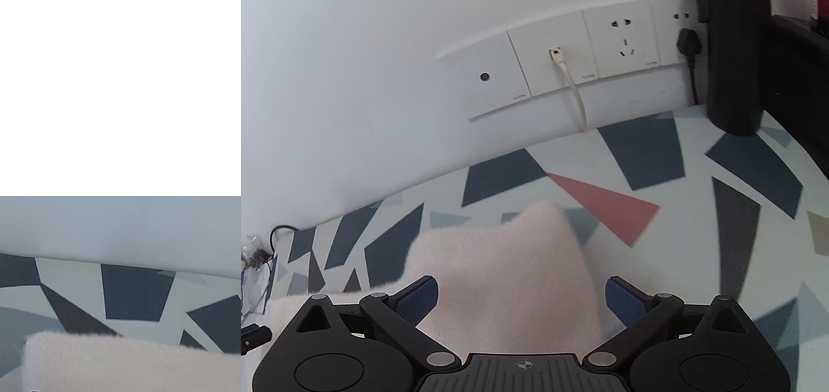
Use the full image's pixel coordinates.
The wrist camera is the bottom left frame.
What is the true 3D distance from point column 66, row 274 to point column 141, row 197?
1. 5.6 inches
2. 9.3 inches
1
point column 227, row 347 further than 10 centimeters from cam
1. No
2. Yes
2
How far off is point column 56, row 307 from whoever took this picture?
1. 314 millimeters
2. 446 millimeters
1
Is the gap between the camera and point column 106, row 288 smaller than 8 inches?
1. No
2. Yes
1
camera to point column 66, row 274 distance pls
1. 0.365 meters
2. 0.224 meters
1
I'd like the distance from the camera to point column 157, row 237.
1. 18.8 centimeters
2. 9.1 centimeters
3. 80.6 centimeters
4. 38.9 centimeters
4
